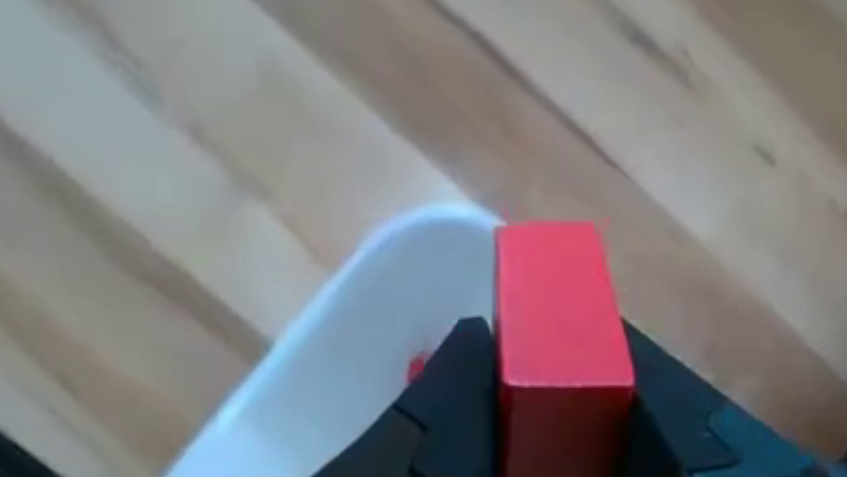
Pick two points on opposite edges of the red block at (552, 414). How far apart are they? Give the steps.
Physical span ~ 1.5 cm
Opposite edges: (497, 414), (629, 415)
Apparent span = sqrt((629 - 497)**2 + (415 - 414)**2) = 132 px
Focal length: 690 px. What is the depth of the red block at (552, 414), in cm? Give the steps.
Depth = focal length * physical span / apparent span = 690 * 1.5 / 132 = 7.8 cm
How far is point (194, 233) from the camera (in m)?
0.247
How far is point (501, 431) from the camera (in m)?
0.078
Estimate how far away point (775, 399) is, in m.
0.266
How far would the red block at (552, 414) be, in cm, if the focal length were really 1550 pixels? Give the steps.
Depth = focal length * physical span / apparent span = 1550 * 1.5 / 132 = 17.6 cm
